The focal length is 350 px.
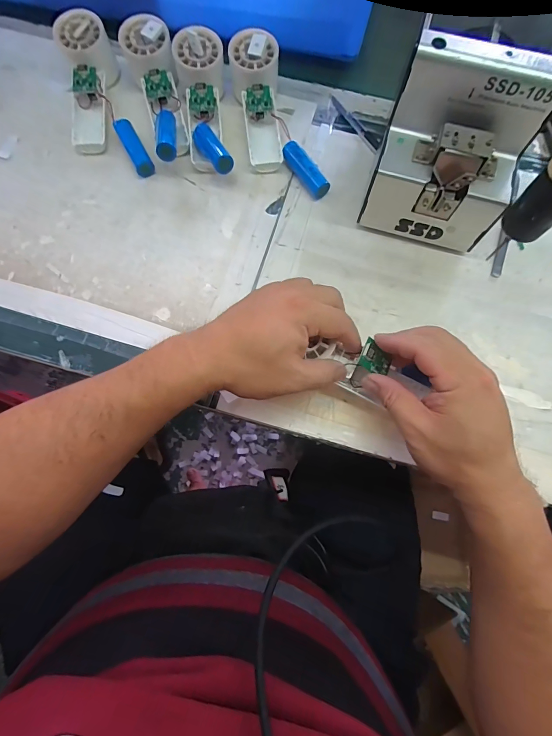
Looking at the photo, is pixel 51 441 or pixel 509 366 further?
pixel 509 366

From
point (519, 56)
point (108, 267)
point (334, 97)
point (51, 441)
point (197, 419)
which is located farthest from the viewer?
point (197, 419)

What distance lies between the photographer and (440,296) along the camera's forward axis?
0.372 meters

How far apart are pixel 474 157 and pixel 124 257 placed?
0.352 m

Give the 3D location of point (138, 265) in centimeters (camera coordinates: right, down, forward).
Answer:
(-14.9, -11.1, 37.9)

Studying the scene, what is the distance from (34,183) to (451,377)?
0.488 metres

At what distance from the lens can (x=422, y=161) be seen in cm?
32.0

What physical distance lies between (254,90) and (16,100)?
29.7 centimetres

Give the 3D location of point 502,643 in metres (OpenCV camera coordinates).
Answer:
(0.162, 0.197, 0.250)

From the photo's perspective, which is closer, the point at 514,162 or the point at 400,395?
the point at 400,395

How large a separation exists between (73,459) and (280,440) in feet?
2.725

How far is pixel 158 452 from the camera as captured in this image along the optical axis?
1008mm

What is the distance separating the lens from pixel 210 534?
35.7 centimetres

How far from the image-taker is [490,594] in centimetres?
25.9

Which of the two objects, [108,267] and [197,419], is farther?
[197,419]

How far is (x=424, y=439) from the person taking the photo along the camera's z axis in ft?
0.842

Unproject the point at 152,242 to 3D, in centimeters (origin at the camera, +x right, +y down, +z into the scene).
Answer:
(-13.6, -13.9, 38.6)

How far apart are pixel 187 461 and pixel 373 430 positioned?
796 millimetres

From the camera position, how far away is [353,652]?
0.962 feet

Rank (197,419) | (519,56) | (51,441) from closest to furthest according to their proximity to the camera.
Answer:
(51,441) → (519,56) → (197,419)

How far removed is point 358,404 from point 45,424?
25.9 centimetres

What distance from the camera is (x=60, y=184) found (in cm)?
40.7

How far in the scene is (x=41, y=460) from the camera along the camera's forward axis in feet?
0.741
